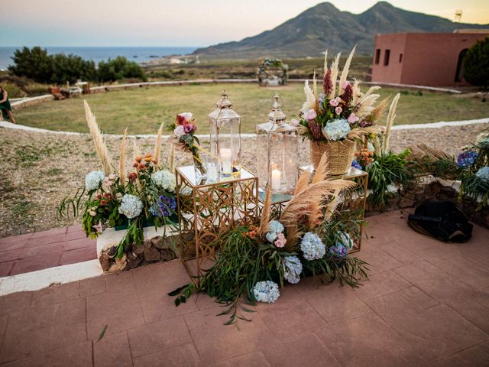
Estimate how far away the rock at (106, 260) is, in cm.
294.9
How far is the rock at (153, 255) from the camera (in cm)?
312.8
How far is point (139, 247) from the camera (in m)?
3.051
